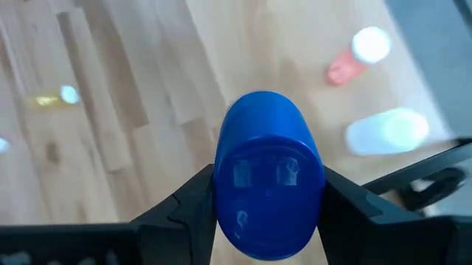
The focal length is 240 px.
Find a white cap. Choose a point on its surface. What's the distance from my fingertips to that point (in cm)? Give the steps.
Where the fingertips would meet: pixel (264, 173), depth ≈ 10.9 cm
White cap: pixel (371, 44), depth ≈ 17.6 cm
Ahead = object depth - fingertip depth = 17.6 - 10.9 = 6.7 cm
Right of the fingertips ≈ 8.6 cm
Down from the fingertips ≈ -8.4 cm
Distance = √(ahead² + right² + down²) = √(6.7² + 8.6² + (-8.4)²) = 13.8 cm
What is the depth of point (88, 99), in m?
0.373
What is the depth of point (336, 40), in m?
0.241
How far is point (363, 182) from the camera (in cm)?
22.1
